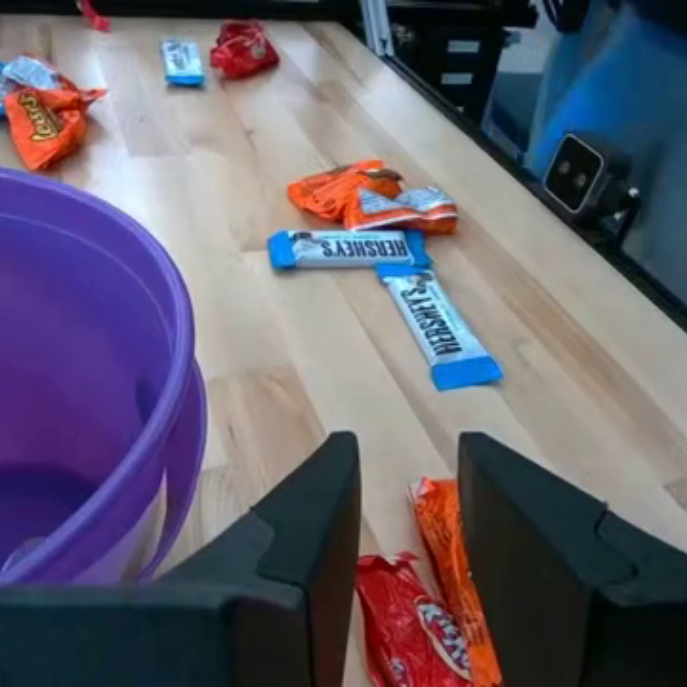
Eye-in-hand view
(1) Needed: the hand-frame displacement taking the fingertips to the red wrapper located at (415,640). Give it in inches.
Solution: Right: 0.3in; down: 3.8in; forward: 2.2in
